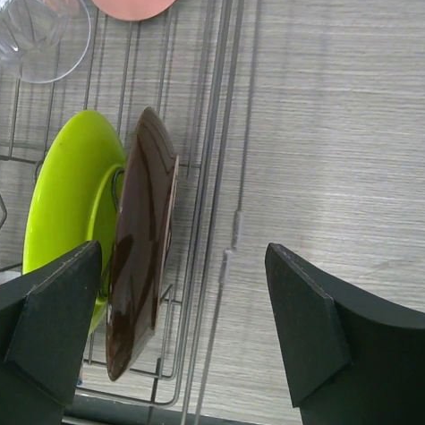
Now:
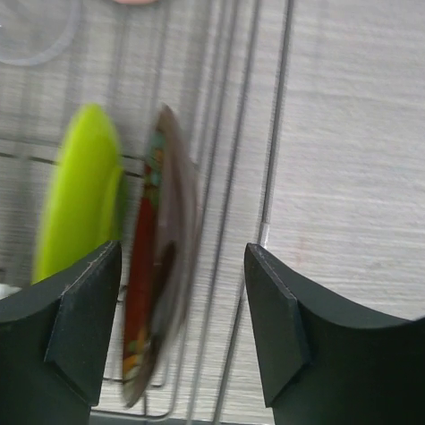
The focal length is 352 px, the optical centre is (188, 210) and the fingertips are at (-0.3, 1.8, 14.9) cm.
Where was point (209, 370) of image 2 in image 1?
[209, 366]
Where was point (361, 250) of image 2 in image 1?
[366, 249]
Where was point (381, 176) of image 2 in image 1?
[386, 171]
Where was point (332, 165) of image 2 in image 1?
[331, 162]
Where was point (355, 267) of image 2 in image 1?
[360, 266]
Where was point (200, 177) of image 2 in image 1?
[192, 177]
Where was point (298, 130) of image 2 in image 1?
[294, 128]
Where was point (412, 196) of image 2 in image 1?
[423, 191]
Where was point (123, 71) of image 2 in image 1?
[131, 83]
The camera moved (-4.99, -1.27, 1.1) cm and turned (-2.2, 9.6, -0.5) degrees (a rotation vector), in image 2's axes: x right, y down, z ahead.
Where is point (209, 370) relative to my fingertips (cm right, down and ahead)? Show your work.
Match in image 1: (209, 366)
Lens distortion: small
Corrected for the turn = (209, 366) rotated by (2.2, -9.6, 0.5) degrees = (149, 351)
Parallax in x = 149 - 209 = -60 px
Pixels from centre = 149 - 188 = -39 px
Depth = (focal length × move right - pixels from centre × move ahead) / parallax = (352 × (-4.99) - (-39) × 1.1) / (-60) = (-1756.48 - (-42.9)) / (-60) = -1713.58 / (-60) = 28.6 cm
Right of the camera ≈ 1.8 cm
Down from the camera ≈ 13.2 cm
From the fingertips = (right, down, depth) - fingertips = (1.8, 13.2, 28.6) - (-0.3, 1.8, 14.9) = (2.1, 11.4, 13.7) cm
Between the fingers? no
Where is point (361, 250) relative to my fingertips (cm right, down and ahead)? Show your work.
Match in image 1: (366, 249)
Lens distortion: small
Corrected for the turn = (366, 249) rotated by (2.2, -9.6, 0.5) degrees = (296, 234)
Parallax in x = 296 - 361 = -65 px
Pixels from centre = 296 - 188 = 108 px
Depth = (focal length × move right - pixels from centre × move ahead) / parallax = (352 × (-4.99) - 108 × 1.1) / (-65) = (-1756.48 - 118.8) / (-65) = -1875.28 / (-65) = 28.9 cm
Right of the camera = (x - centre x) × depth / focal length = (361 - 188) × 28.9 / 352 = 14.2 cm
Down from the camera = (y - centre y) × depth / focal length = (250 - 210) × 28.9 / 352 = 3.3 cm
From the fingertips = (right, down, depth) - fingertips = (14.2, 3.3, 28.9) - (-0.3, 1.8, 14.9) = (14.5, 1.5, 14.0) cm
Between the fingers? no
